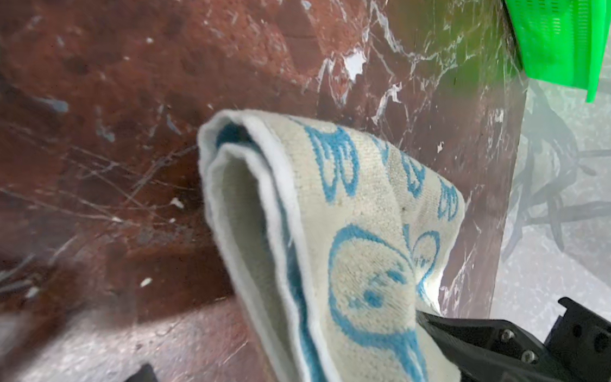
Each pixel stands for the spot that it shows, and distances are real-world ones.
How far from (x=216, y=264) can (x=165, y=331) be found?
0.090 ft

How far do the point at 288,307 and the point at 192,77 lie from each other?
3.04 inches

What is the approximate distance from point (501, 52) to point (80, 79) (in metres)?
0.475

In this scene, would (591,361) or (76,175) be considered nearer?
(76,175)

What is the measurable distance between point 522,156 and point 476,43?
0.425 m

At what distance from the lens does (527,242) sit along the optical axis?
2.252 feet

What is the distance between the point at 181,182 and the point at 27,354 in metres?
0.059

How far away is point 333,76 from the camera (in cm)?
18.4

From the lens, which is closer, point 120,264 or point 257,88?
point 120,264

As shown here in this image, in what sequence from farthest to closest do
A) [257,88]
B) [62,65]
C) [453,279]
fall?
[453,279] > [257,88] > [62,65]

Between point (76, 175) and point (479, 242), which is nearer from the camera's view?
point (76, 175)

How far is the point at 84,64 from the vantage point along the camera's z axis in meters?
0.100

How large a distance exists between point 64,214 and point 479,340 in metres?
0.192

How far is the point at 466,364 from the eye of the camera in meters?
0.158

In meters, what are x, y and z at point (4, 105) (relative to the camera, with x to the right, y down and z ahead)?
(-0.070, -0.019, 0.089)

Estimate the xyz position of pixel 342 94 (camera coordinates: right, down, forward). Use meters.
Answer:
(0.020, -0.048, 0.192)

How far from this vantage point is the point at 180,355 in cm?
13.9

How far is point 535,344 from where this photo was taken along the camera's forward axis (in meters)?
0.177

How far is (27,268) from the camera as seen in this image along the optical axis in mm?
98

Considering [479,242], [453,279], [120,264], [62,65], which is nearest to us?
[62,65]

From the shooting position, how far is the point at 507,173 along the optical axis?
59.2 cm

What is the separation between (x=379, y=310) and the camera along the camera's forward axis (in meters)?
0.115

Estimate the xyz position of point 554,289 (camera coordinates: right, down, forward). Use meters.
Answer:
(0.464, 0.171, 0.659)
